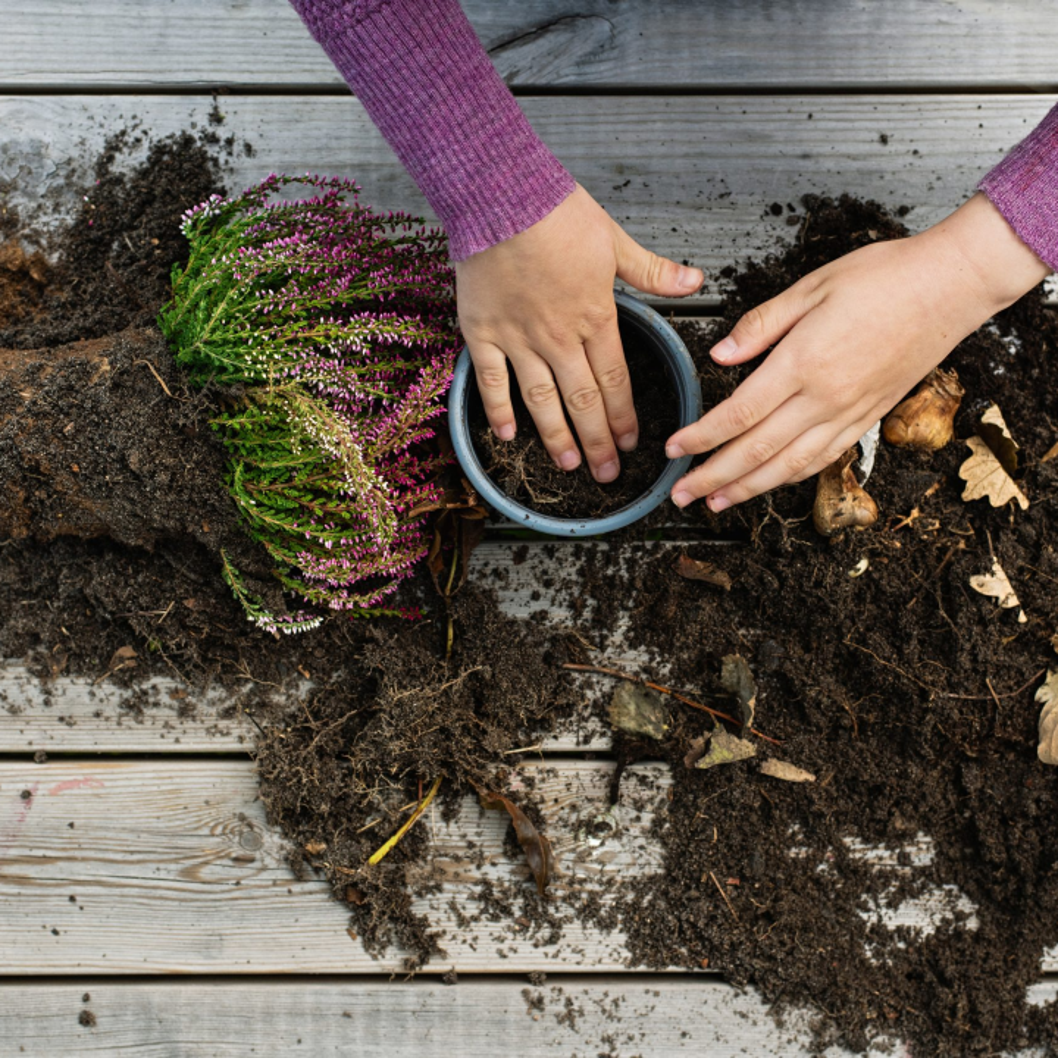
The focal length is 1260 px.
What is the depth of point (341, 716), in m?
0.62
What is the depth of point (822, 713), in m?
0.61
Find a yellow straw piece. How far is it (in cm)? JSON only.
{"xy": [406, 825], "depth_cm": 61.2}
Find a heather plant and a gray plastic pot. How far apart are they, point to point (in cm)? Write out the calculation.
Heather plant: pixel (322, 382), depth ≈ 53.7 cm
Gray plastic pot: pixel (639, 506), depth ≈ 55.5 cm
Gap across the image ≈ 14.7 cm
Depth gap = 55.5 - 53.7 = 1.8 cm
Total distance = √(gap across the image² + depth gap²) = √(14.7² + 1.8²) = 14.8 cm
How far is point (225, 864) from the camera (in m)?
0.63
